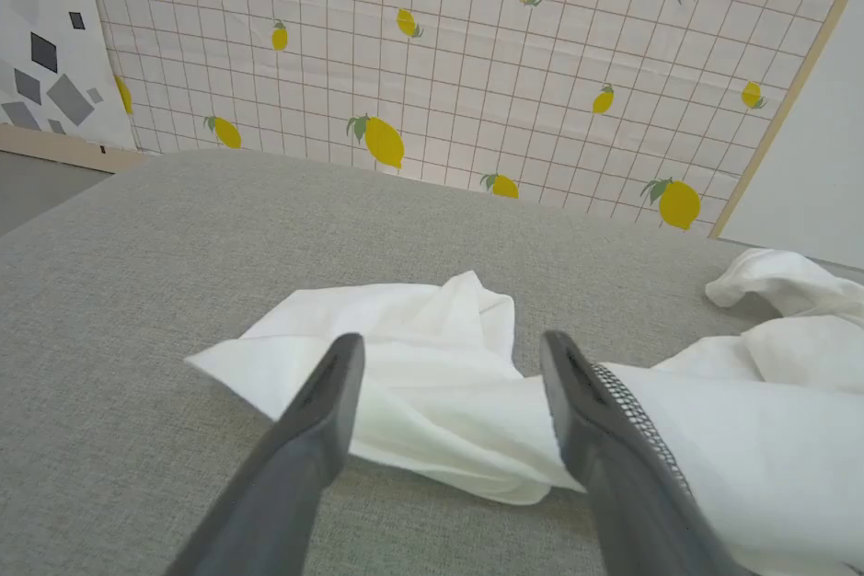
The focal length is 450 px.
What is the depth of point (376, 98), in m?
0.84
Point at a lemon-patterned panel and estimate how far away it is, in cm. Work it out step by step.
Location: (398, 92)
Endpoints: (132, 116), (776, 116)
Apparent size = 776 - 132 = 644 px
Real size ≈ 125.5 cm
Depth = focal length · real size / apparent size = 450 · 125.5 / 644 = 87.7 cm
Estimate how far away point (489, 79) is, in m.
0.79
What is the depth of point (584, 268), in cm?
30.8
